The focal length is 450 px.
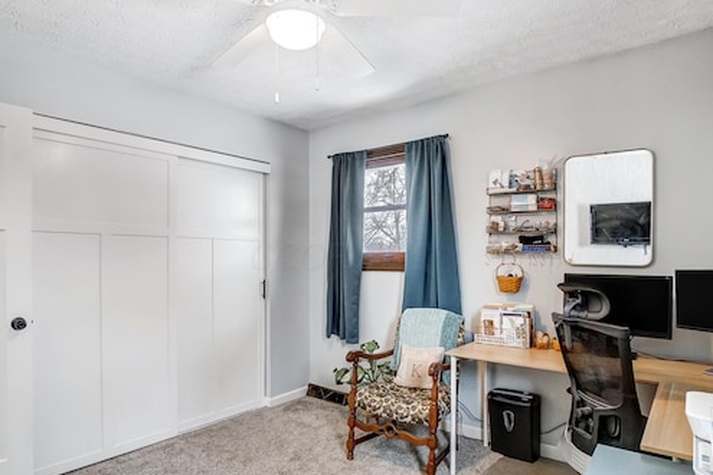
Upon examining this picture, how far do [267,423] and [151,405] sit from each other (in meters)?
0.87

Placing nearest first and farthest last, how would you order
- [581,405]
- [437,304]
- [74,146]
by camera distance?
[581,405] → [74,146] → [437,304]

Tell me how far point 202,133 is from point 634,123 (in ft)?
9.53

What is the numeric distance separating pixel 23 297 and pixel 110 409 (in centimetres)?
96

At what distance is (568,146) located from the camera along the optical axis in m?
2.97

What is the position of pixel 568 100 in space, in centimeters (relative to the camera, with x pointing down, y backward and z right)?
(-87, -299, 135)

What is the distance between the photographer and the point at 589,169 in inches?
113

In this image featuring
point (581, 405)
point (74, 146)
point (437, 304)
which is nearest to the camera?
point (581, 405)

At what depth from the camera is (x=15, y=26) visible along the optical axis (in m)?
2.39

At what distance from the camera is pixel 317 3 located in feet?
6.32

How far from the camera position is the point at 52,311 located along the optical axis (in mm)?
2618

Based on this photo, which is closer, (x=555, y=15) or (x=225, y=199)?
(x=555, y=15)

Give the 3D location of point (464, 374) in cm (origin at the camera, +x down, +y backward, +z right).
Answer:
(102, -333, 79)

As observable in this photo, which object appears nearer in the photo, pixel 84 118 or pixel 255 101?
pixel 84 118

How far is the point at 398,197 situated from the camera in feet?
12.5

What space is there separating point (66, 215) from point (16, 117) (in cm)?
61

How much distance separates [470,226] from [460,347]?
904 mm

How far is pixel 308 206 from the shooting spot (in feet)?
14.1

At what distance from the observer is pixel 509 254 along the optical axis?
125 inches

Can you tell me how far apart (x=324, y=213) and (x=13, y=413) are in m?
2.70

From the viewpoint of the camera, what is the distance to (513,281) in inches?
121

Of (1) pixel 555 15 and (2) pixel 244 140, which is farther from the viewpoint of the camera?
(2) pixel 244 140

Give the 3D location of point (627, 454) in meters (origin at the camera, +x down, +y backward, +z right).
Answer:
(0.79, -1.66, 0.99)
